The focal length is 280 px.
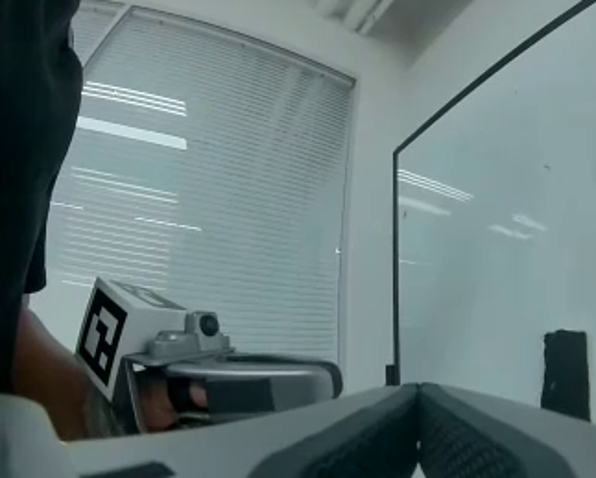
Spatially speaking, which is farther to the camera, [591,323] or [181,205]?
[181,205]

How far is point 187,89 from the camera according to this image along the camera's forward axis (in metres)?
1.08

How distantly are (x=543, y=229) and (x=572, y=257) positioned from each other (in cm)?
6.3

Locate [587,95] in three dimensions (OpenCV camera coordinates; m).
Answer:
(0.377, -0.221, 0.222)

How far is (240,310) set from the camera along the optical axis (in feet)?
3.10

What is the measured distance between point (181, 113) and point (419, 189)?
92.0 cm

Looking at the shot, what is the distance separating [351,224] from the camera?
3.543 feet

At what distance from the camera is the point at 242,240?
3.278ft

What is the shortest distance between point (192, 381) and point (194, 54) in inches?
52.47

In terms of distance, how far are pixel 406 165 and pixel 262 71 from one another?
0.84m

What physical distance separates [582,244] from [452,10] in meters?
1.54

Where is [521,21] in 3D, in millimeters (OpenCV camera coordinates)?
(707, -834, 639)

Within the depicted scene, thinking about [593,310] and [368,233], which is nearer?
[593,310]

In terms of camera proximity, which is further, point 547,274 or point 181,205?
point 181,205

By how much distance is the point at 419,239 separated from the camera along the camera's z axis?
1.903 ft

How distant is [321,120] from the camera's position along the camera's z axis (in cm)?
118.3

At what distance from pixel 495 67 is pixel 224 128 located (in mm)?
931

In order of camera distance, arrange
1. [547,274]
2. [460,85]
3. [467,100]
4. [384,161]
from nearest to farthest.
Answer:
[547,274]
[467,100]
[460,85]
[384,161]

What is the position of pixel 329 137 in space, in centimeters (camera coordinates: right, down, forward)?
(11.4, -42.9, 117.0)

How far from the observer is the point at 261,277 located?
982mm

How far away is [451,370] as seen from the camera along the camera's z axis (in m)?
0.42

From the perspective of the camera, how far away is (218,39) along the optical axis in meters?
1.16

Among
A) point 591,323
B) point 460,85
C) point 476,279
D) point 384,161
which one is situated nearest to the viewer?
point 591,323
